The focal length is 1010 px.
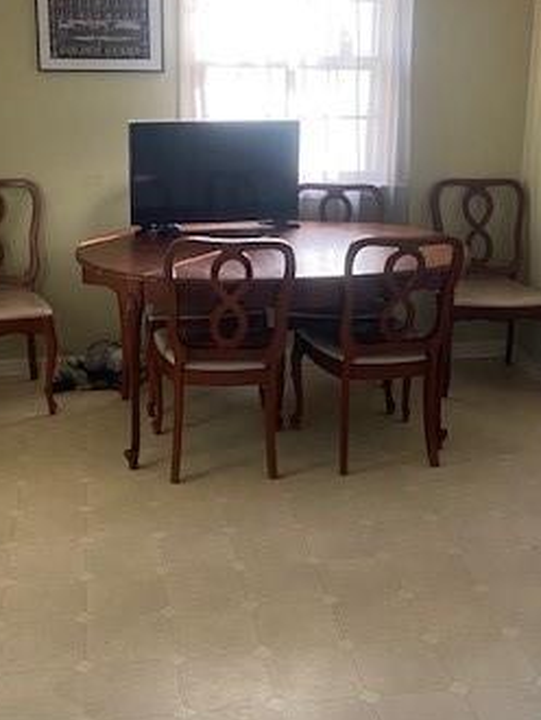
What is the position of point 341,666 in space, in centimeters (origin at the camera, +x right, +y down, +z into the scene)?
(18, 77, 267)

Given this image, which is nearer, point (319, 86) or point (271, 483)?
point (271, 483)

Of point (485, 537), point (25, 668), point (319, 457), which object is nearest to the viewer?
point (25, 668)

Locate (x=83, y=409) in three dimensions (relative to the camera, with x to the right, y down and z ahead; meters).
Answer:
(-0.79, 0.20, 4.33)

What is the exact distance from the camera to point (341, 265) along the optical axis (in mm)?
3753

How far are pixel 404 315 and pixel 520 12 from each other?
5.73ft

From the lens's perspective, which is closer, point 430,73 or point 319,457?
point 319,457

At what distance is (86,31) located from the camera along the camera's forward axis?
4.32m

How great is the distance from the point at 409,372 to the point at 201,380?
77 cm

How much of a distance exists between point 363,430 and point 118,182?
1.58 meters

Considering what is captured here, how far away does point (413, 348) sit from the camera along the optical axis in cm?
378

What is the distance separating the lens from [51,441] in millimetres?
4003

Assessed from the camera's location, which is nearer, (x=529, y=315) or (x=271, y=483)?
(x=271, y=483)

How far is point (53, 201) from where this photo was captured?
4526 mm

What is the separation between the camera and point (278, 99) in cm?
449

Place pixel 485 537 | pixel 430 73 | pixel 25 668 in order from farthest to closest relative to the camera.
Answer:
pixel 430 73
pixel 485 537
pixel 25 668

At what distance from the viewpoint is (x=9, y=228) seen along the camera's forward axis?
14.8 feet

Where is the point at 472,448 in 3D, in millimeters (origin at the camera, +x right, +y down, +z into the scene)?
(794, 342, 4031)

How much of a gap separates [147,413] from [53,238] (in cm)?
93

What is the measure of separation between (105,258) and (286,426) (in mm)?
1012

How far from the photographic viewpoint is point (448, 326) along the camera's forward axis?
3774 millimetres

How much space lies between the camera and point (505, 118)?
4.79 m

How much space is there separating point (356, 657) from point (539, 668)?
47cm
